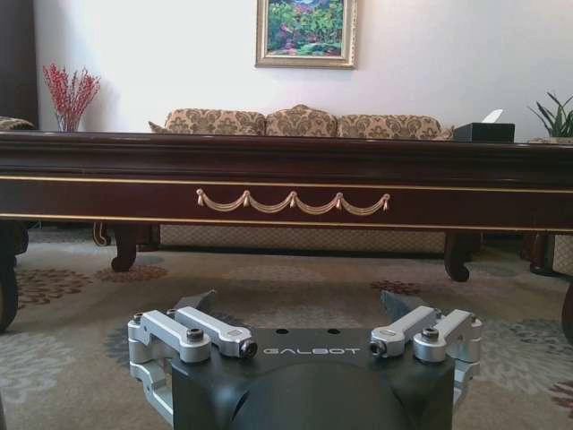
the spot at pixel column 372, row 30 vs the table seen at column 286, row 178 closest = the table seen at column 286, row 178
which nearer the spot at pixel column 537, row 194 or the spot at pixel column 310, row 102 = the spot at pixel column 537, row 194
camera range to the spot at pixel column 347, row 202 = 83 cm
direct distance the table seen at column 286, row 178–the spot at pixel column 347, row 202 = 15 cm
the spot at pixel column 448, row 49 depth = 279 cm
